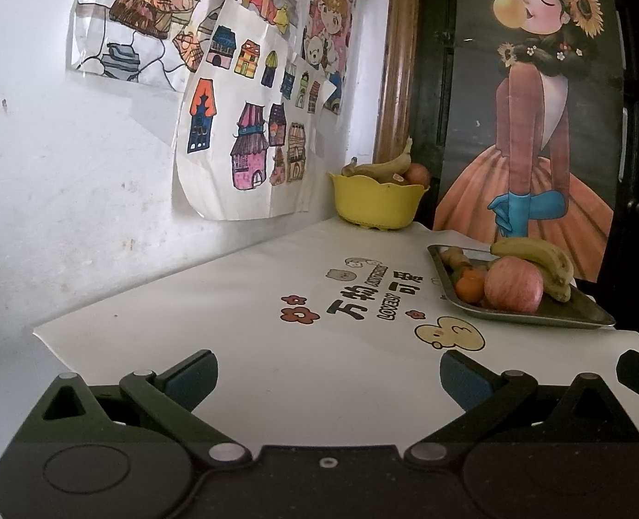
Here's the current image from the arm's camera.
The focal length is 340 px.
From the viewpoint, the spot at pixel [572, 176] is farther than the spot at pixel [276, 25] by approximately 430 millimetres.
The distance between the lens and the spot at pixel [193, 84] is 294 millimetres.
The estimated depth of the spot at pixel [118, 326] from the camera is 203 millimetres.
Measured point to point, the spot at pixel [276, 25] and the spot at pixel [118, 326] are 423 millimetres apart.
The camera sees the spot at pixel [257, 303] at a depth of 283 millimetres.
